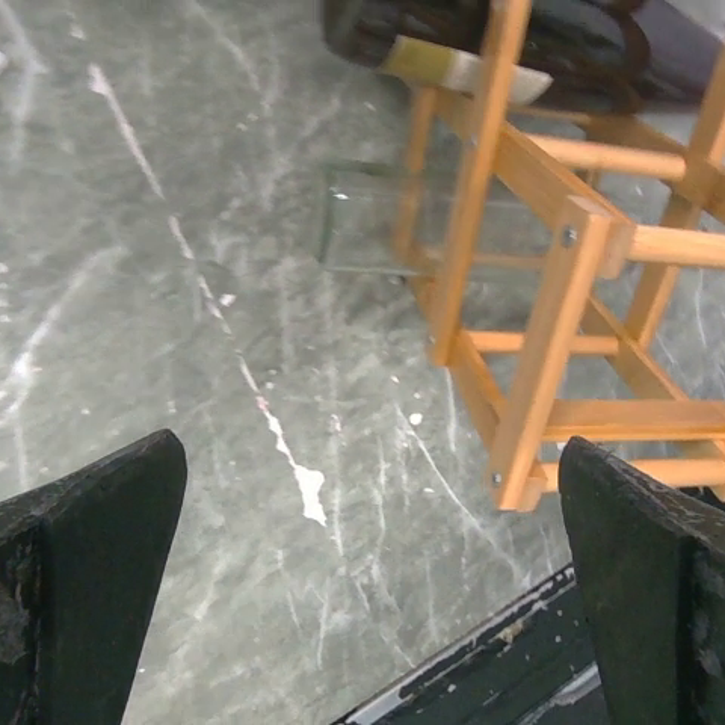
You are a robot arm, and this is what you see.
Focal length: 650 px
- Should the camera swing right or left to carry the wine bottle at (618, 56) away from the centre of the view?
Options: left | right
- left
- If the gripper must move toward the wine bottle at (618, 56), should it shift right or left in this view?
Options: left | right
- right
